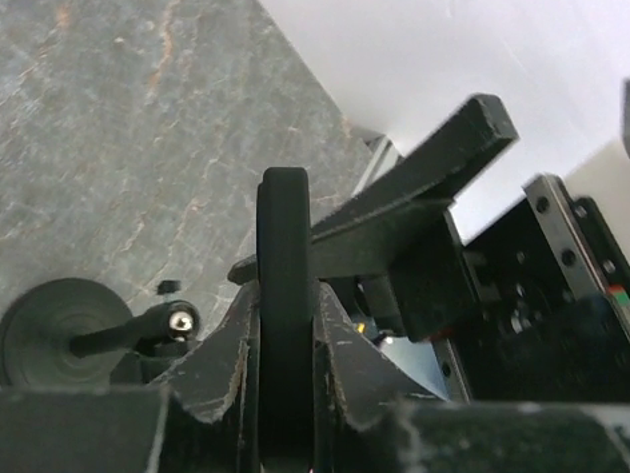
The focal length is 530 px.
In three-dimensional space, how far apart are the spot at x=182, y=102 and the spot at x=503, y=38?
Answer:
40.6 cm.
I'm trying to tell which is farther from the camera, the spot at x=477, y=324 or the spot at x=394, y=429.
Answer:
The spot at x=477, y=324.
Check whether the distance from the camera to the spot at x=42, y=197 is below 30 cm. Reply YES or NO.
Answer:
NO.
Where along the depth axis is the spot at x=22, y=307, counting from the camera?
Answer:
38.7 cm.
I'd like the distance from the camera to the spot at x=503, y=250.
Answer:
20.4 cm.
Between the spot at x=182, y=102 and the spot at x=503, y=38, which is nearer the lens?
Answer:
The spot at x=182, y=102.
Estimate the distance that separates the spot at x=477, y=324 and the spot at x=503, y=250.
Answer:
3.2 cm.
